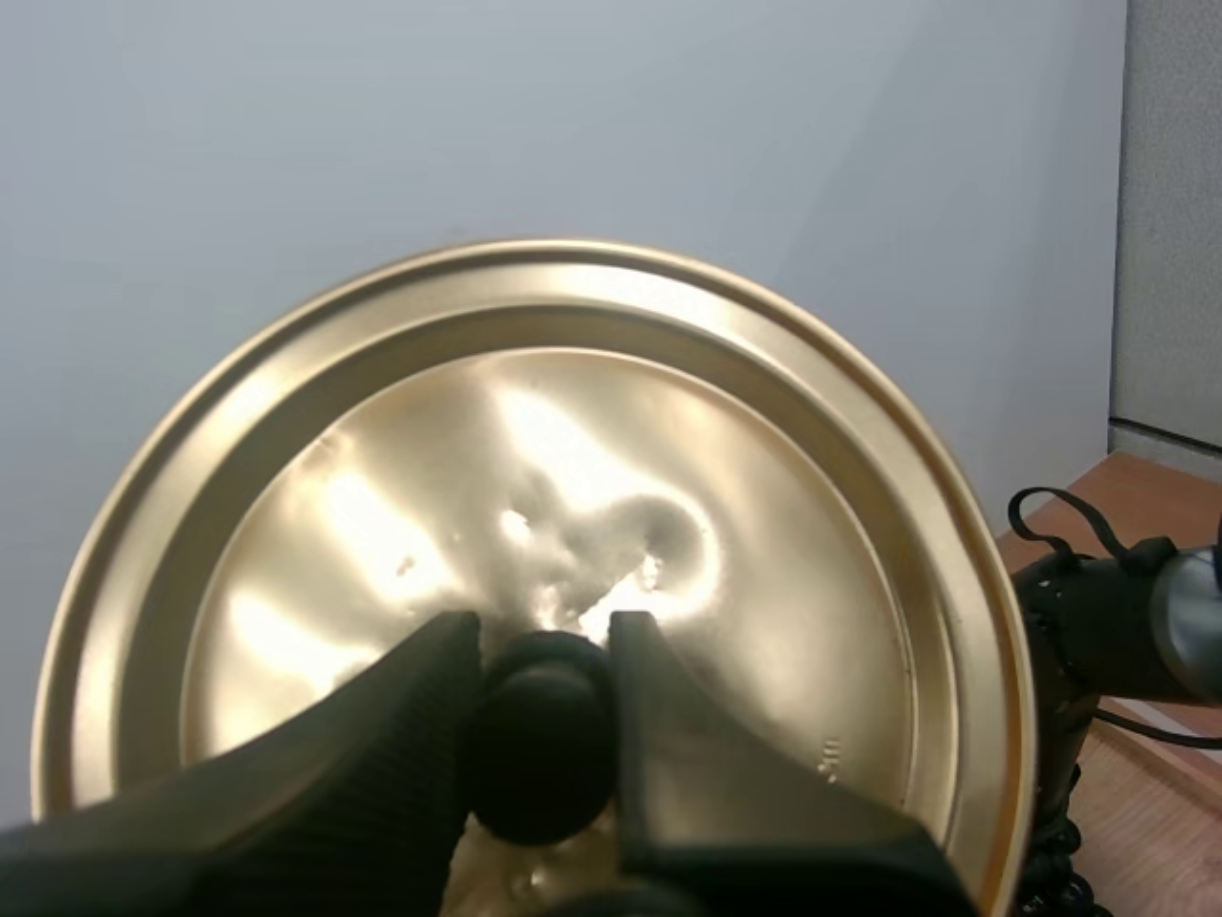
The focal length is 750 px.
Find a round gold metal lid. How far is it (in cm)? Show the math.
Location: (531, 434)
Opposite edges: (106, 505), (1012, 601)
Apparent size = sqrt((1012 - 106)**2 + (601 - 505)**2) = 911 px
Real size ~ 16.3 cm
Distance = focal length * real size / apparent size = 750 * 16.3 / 911 = 13.4 cm
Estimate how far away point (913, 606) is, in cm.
13.7
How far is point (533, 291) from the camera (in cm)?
13.7
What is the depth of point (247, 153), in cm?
32.8
